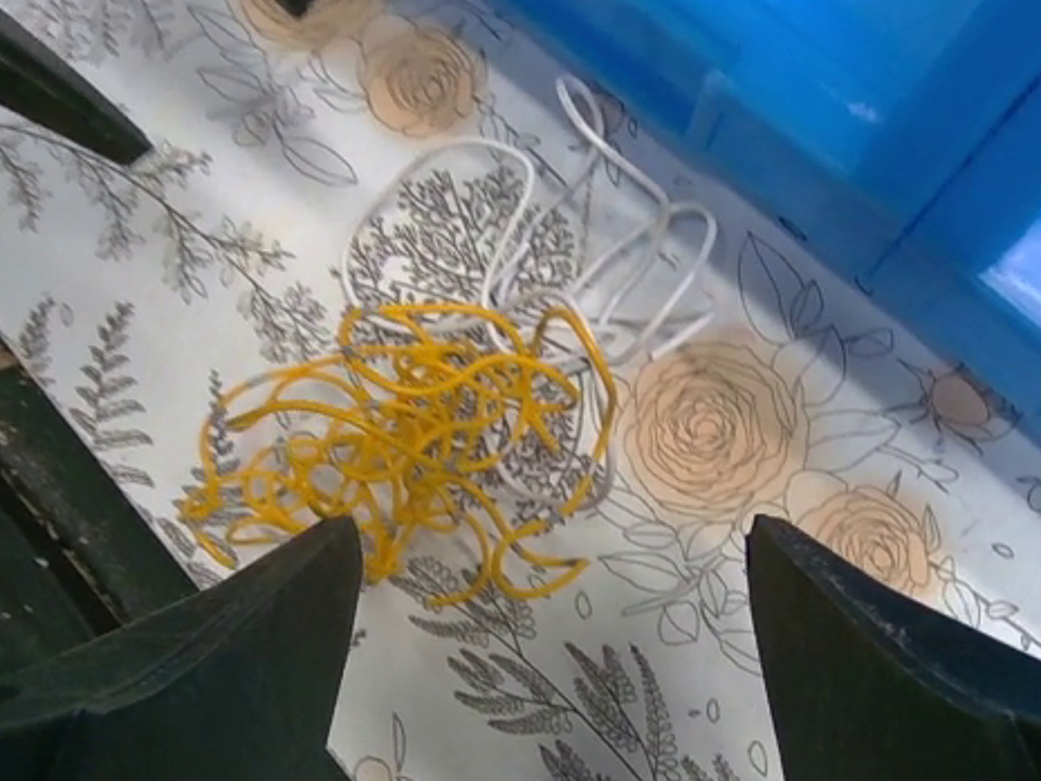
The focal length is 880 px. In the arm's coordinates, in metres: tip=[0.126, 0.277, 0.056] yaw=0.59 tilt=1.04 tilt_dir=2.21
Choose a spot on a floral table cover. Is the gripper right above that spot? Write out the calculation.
Floral table cover: at (566, 748)
Spot straight below the gripper: (573, 548)
Offset right in the picture: about -0.001 m
Offset up in the picture: about -0.041 m
Picture right, in the arm's axes = (cos(yaw), sin(yaw)) = (cos(0.59), sin(0.59)) = (0.831, 0.556)
Picture up, in the arm's axes = (-sin(yaw), cos(yaw)) = (-0.556, 0.831)
Move = offset right * picture right + offset up * picture up = -0.001 * (0.831, 0.556) + (-0.041) * (-0.556, 0.831) = (0.022, -0.035) m
Target = tip + move = (0.126, 0.277) + (0.022, -0.035) = (0.148, 0.242) m
Length of the move = sqrt(0.022^2 + (-0.035)^2) = 0.041 m
Lined up (within 0.02 m)? 0.041 >= 0.02, so no
